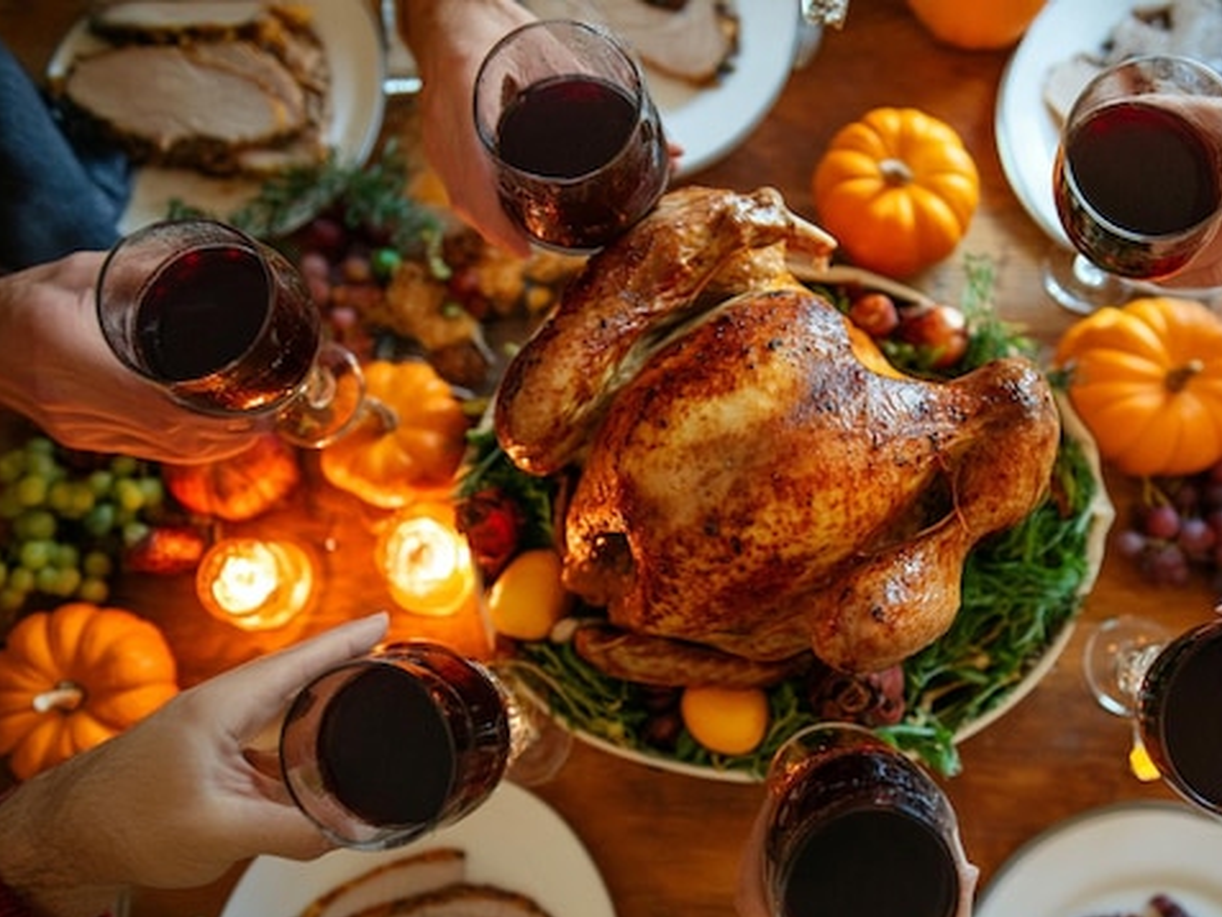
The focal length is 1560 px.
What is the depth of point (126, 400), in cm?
85.5
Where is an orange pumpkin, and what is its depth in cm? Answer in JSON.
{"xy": [1159, 385], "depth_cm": 93.7}
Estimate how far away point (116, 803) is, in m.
0.755
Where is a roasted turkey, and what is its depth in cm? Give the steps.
Pixel: (757, 454)
Opposite edges: (541, 331), (956, 572)
Apparent size = sqrt((956 - 541)**2 + (572 - 331)**2) = 480 px
Actual size ~ 24.5 cm
Depth = focal length * actual size / apparent size = 1560 * 24.5 / 480 = 79.6 cm
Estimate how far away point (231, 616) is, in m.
0.928
